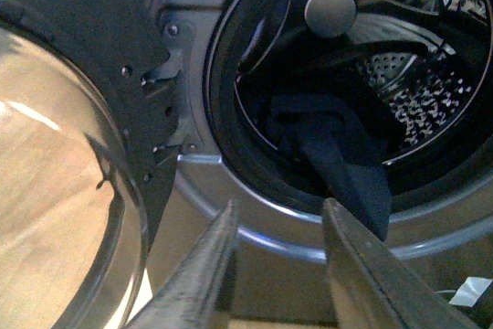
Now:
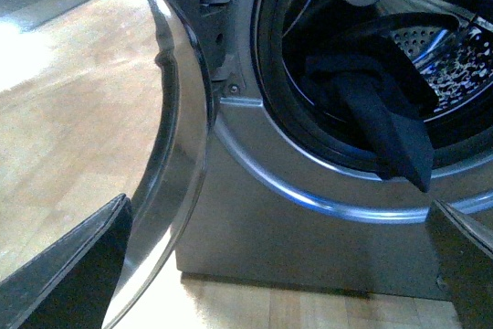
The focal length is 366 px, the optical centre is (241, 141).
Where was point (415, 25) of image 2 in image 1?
[385, 52]
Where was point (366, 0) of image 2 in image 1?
[334, 31]
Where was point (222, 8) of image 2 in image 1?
[170, 82]
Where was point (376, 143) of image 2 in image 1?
[336, 192]
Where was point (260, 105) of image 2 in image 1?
[219, 161]
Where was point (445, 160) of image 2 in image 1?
[408, 203]
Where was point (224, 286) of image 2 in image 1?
hidden
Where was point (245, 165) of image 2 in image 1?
[209, 215]
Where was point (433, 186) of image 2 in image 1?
[394, 229]
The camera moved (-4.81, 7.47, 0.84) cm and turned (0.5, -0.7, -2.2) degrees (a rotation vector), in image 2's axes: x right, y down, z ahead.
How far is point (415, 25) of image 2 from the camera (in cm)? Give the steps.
In image 1: (385, 52)
Lens distortion: small
Corrected for the turn = (385, 52) rotated by (-0.5, 0.7, 2.2) degrees = (393, 61)
Parallax in y = 61 - 25 = 36 px
Pixels from centre = 61 - 141 = -80 px
Depth = (focal length * move down - pixels from centre * move ahead) / parallax = (366 * 7.47 - (-80) * 0.84) / 36 = (2734.02 - (-67.2)) / 36 = 2801.22 / 36 = 77.8 cm
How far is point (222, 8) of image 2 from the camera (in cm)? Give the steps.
In image 1: (170, 82)
Lens distortion: small
Corrected for the turn = (170, 82) rotated by (-0.5, 0.7, 2.2) degrees = (177, 83)
Parallax in y = 83 - 8 = 75 px
Pixels from centre = 83 - 141 = -58 px
Depth = (focal length * move down - pixels from centre * move ahead) / parallax = (366 * 7.47 - (-58) * 0.84) / 75 = (2734.02 - (-48.72)) / 75 = 2782.74 / 75 = 37.1 cm
